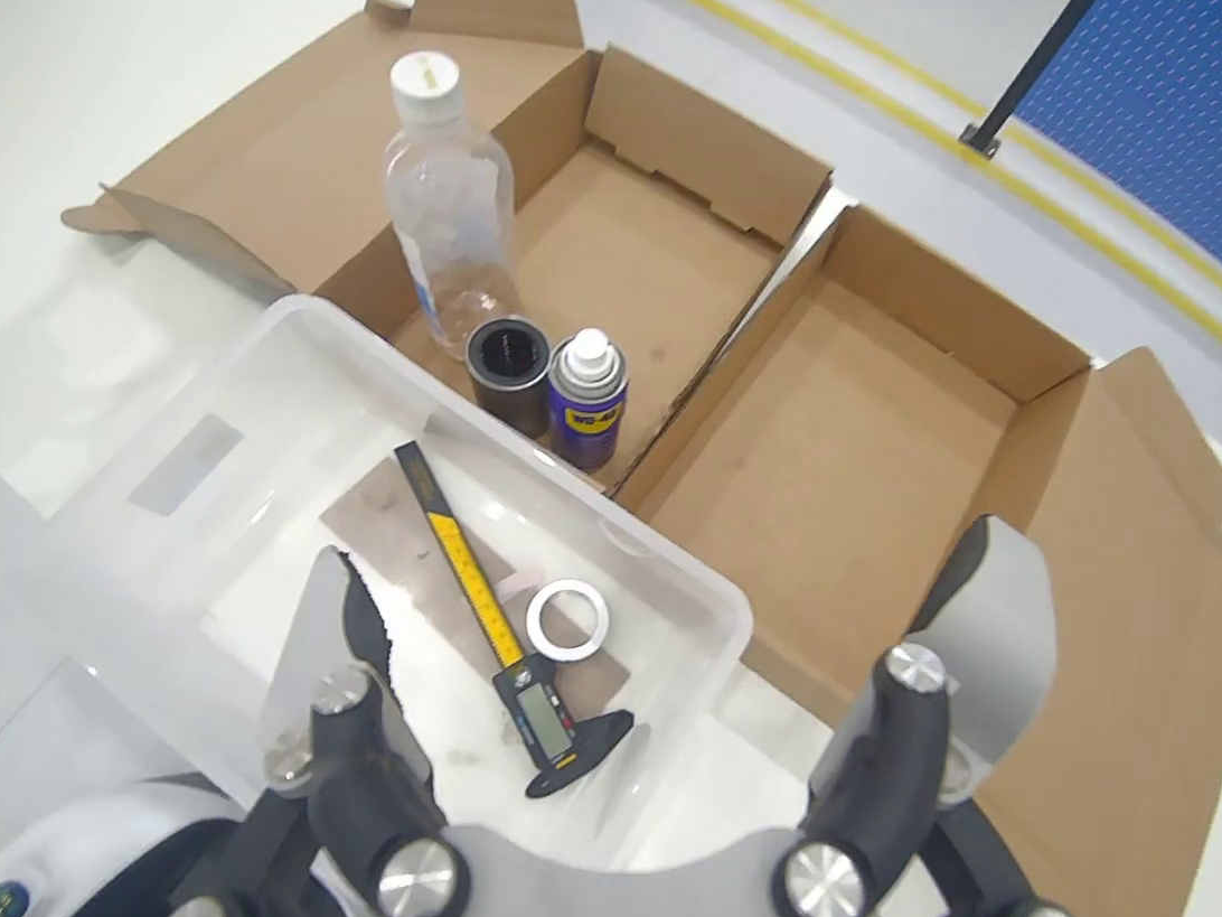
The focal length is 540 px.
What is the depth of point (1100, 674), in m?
0.330
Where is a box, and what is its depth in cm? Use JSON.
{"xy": [887, 400], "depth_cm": 41.6}
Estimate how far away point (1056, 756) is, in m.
0.307
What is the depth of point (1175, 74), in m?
1.362
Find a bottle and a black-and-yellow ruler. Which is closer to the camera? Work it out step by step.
Bottle: at (445, 175), depth ≈ 25.1 cm
Black-and-yellow ruler: at (565, 749), depth ≈ 29.9 cm
Depths: 25.1 < 29.9
Closer to the camera: bottle
